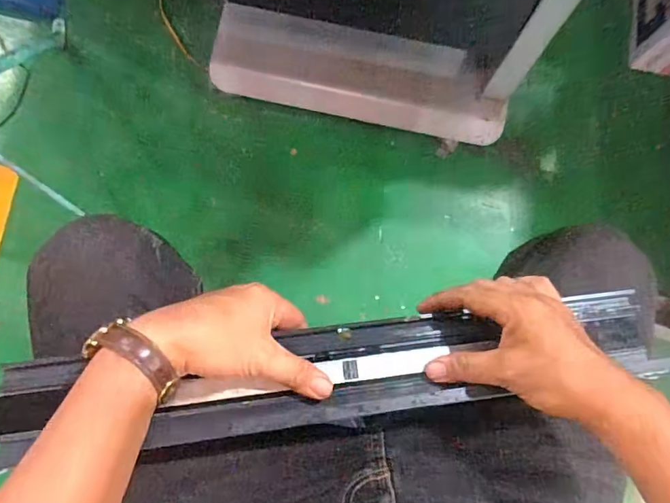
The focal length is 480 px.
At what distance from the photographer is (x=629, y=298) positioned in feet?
1.41

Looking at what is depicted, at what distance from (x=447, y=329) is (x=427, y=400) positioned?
6.5cm

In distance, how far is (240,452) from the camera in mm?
398

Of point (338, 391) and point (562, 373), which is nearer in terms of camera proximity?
point (562, 373)

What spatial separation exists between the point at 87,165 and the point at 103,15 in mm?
417

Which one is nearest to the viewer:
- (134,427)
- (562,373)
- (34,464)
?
(34,464)

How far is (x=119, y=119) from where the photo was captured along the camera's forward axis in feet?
3.79

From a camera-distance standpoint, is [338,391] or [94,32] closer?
[338,391]

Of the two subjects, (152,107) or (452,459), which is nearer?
(452,459)

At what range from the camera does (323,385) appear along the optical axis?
36.5 cm

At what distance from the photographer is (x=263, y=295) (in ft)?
1.23

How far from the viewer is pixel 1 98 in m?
1.15

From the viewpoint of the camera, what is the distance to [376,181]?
1.24 m

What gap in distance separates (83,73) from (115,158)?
0.770 ft

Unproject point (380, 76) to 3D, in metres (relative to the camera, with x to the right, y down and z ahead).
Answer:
(0.111, -0.419, 1.158)

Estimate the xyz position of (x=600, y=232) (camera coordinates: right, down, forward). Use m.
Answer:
(0.274, -0.020, 0.488)

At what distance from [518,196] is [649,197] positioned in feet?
1.41

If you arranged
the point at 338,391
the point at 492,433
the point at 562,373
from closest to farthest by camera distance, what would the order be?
the point at 562,373 < the point at 338,391 < the point at 492,433

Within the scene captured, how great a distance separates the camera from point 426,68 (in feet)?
3.70

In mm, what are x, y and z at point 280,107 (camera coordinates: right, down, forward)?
(-132, -353, 1189)

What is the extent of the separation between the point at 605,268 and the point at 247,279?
0.78 m

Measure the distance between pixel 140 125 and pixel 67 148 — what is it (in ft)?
0.55

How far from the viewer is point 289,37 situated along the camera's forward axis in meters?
1.11
